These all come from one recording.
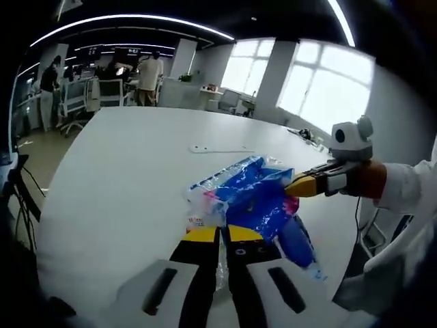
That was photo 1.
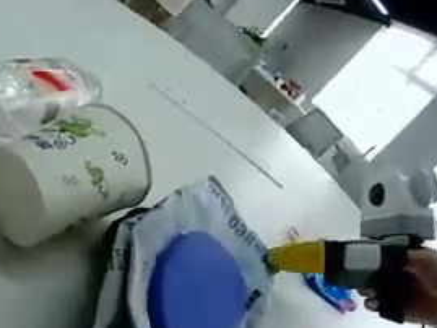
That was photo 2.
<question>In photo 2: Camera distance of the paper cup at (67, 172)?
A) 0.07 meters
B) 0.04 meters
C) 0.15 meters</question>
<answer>C)</answer>
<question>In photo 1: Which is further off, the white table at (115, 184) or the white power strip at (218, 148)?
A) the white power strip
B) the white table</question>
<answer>A)</answer>
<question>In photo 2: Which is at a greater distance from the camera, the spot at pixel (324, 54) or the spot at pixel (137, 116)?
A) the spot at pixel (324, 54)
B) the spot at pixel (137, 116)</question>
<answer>A)</answer>
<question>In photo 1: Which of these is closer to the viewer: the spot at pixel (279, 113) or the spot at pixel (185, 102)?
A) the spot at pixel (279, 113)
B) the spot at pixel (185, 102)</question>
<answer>B)</answer>
